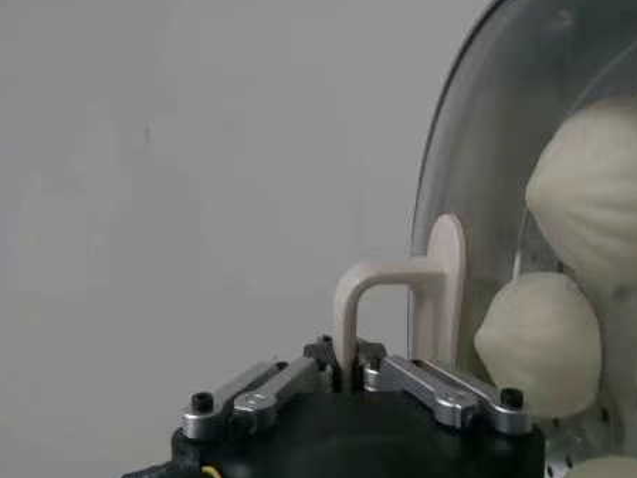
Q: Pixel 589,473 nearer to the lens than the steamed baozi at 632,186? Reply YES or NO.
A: NO
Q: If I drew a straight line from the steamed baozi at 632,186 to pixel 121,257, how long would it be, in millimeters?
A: About 439 mm
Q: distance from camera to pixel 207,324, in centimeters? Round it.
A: About 48 cm
